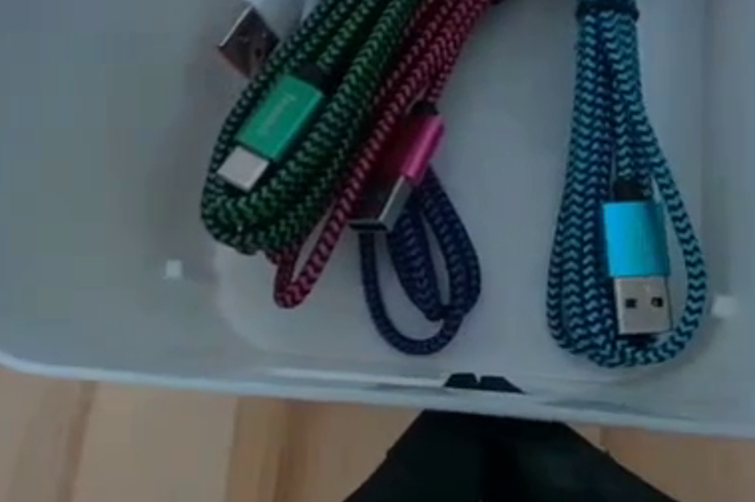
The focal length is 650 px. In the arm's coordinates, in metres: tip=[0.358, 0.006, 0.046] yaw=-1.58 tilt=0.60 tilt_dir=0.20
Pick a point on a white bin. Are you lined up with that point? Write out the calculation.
White bin: at (86, 283)
Spot straight below the gripper: (500, 426)
Offset right in the image ≈ -0.076 m
Offset up in the image ≈ 0.025 m
Image right, in the arm's axes = (cos(yaw), sin(yaw)) = (cos(-1.58), sin(-1.58)) = (-0.009, -1.000)
Image up, in the arm's axes = (-sin(yaw), cos(yaw)) = (1.000, -0.009)
Move = offset right × image right + offset up × image up = -0.076 × (-0.009, -1.000) + 0.025 × (1.000, -0.009) = (0.026, 0.076) m
New position = tip + move = (0.358, 0.006) + (0.026, 0.076) = (0.384, 0.082) m
Length of the move = √(0.026² + 0.076²) = 0.080 m
Lined up (within 0.02 m)? 0.080 ≥ 0.02, so no
